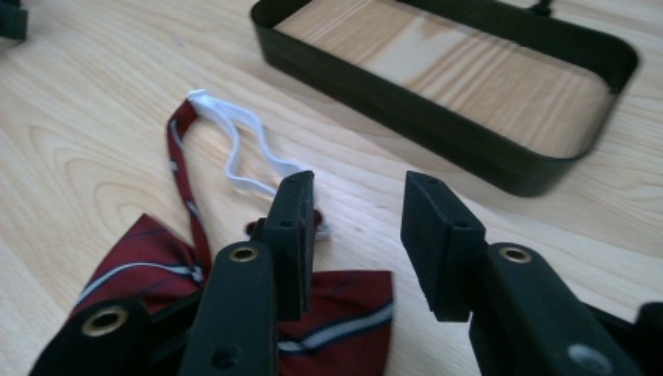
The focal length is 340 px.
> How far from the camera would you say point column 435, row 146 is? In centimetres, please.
17
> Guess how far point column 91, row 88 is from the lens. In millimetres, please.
225
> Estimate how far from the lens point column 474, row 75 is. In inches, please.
8
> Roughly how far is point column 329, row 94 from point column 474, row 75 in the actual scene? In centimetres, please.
8
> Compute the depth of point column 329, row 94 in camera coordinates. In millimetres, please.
203
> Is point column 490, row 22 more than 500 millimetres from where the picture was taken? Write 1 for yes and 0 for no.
0
